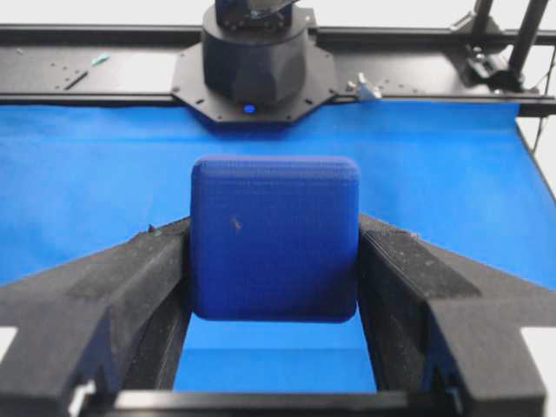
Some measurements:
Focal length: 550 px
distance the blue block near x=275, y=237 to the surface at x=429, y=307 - 2 inches.
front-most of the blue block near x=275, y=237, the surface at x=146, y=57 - The blue block near x=275, y=237.
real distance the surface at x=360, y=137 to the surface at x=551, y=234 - 9 inches.
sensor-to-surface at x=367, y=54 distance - 29 inches.
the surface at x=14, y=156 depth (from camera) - 23 inches.
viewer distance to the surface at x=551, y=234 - 21 inches.
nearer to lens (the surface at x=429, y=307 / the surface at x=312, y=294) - The surface at x=429, y=307.
